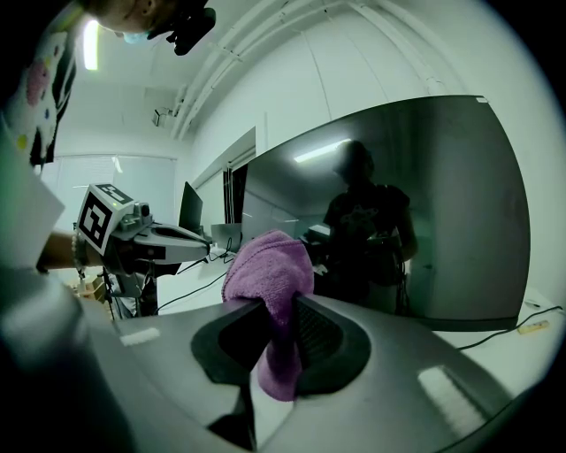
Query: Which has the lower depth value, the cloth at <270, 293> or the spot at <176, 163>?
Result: It's the cloth at <270, 293>.
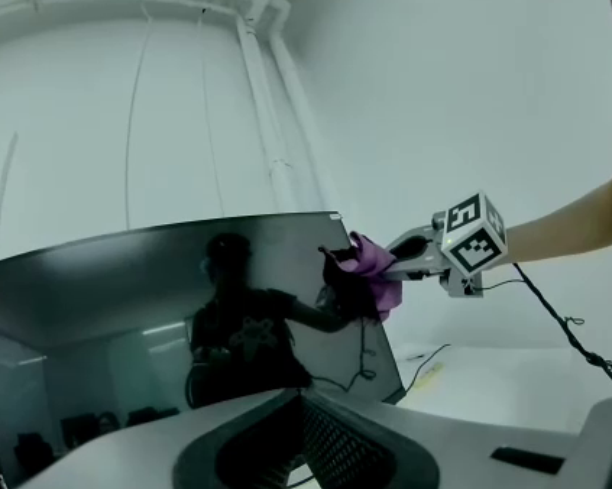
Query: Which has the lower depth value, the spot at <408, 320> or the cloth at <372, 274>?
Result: It's the cloth at <372, 274>.
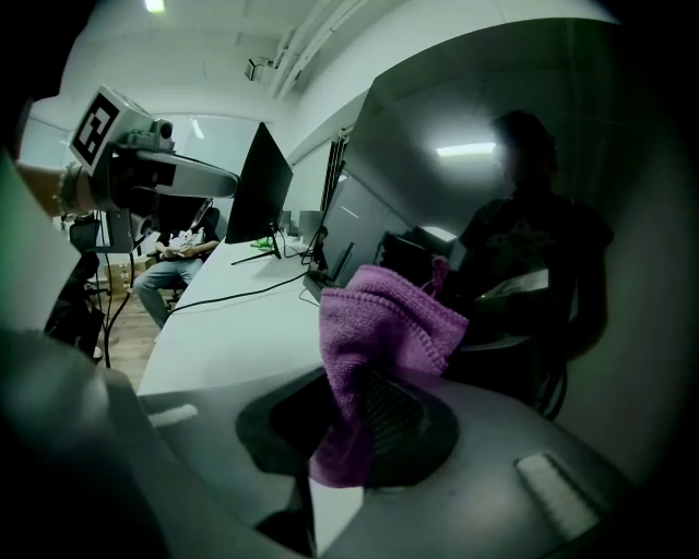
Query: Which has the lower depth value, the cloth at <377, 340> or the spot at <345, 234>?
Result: It's the cloth at <377, 340>.
